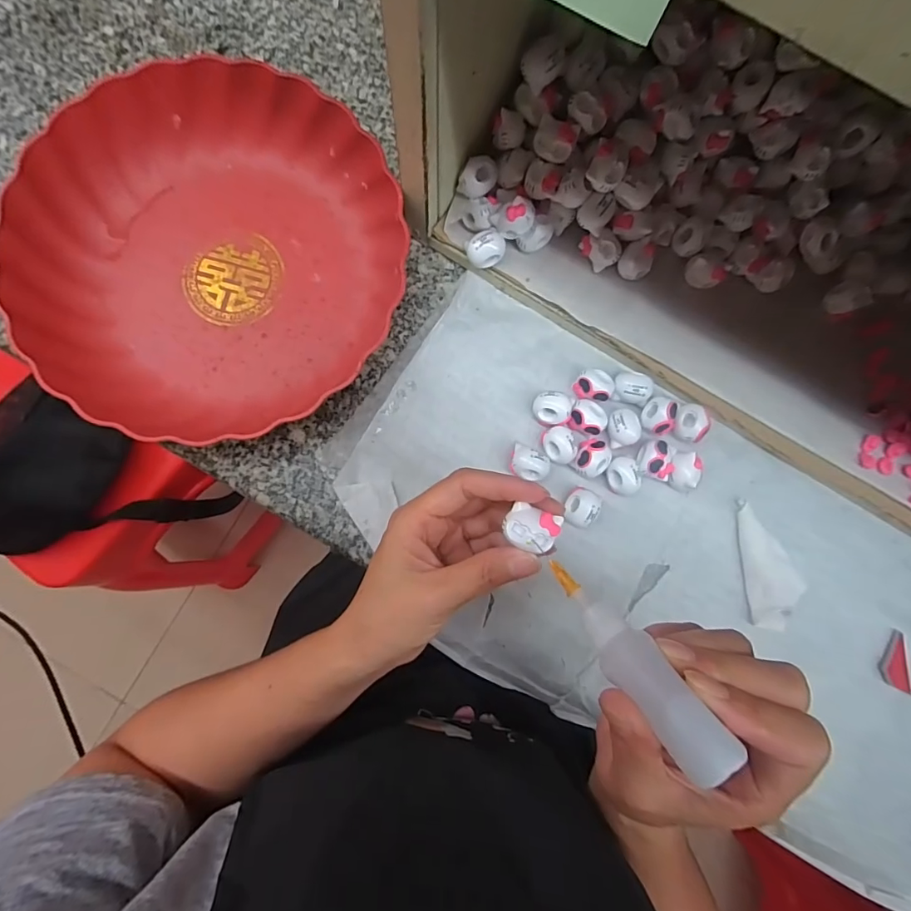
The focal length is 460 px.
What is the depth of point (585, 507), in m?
0.30
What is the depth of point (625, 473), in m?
0.30
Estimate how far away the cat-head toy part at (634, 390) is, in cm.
31.6
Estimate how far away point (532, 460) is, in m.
0.30
